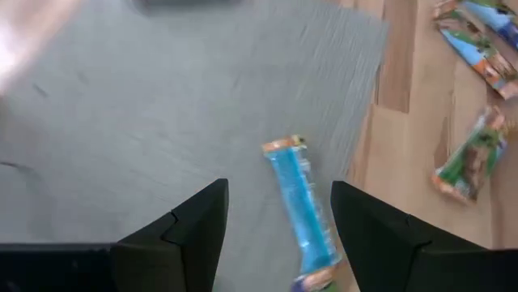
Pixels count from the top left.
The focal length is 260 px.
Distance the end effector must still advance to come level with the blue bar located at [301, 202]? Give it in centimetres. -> 10.9 cm
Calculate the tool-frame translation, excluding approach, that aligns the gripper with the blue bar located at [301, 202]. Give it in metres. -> 0.026 m to the right / 0.070 m down
